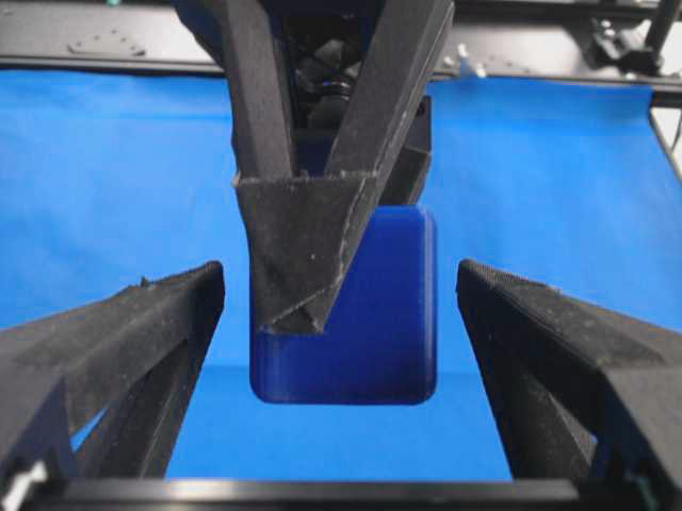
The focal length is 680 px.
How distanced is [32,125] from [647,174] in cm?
55.2

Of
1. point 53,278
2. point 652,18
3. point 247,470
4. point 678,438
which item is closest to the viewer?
point 678,438

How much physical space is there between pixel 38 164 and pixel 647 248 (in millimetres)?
508

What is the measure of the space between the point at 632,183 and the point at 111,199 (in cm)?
44.4

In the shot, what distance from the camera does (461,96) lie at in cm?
64.1

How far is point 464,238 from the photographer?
53.9cm

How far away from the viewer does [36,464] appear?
88mm

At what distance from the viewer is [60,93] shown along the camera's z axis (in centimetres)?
63.4

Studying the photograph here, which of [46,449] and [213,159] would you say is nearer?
[46,449]

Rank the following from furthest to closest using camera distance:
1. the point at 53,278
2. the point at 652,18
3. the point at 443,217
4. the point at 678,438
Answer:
1. the point at 652,18
2. the point at 443,217
3. the point at 53,278
4. the point at 678,438

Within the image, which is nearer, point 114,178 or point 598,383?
point 598,383

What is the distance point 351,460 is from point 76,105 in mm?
419

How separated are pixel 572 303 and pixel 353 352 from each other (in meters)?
0.042

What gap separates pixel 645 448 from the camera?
83mm

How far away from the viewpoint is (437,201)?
566mm

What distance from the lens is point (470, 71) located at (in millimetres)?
647

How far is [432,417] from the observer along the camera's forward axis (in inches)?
17.17

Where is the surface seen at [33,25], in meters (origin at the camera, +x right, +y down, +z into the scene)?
(-0.319, -0.244, 0.727)

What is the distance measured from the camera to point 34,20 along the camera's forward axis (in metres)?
0.734

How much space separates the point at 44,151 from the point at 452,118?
14.47 inches

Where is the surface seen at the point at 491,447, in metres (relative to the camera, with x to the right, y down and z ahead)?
(0.101, 0.123, 0.424)

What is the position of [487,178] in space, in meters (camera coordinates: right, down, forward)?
(0.136, -0.063, 0.586)

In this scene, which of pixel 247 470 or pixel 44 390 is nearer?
pixel 44 390
